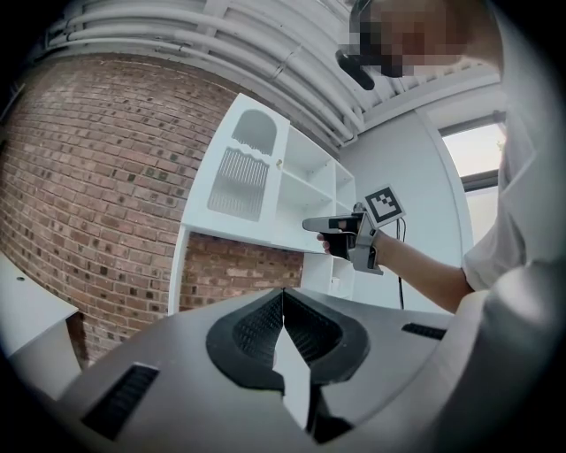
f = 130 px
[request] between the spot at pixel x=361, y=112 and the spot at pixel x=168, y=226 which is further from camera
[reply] the spot at pixel x=361, y=112
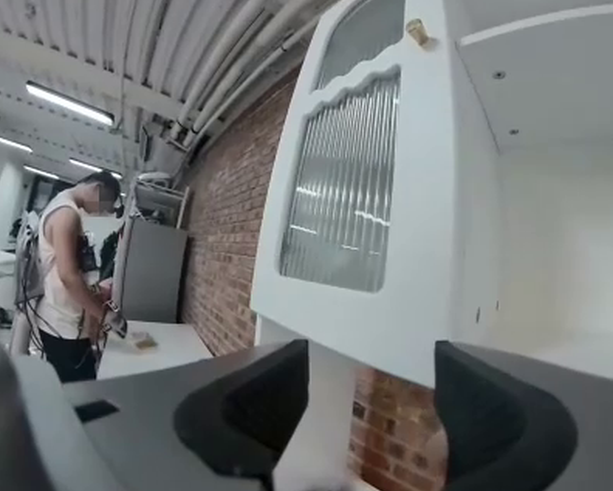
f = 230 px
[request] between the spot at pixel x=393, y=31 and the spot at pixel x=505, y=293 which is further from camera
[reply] the spot at pixel x=505, y=293
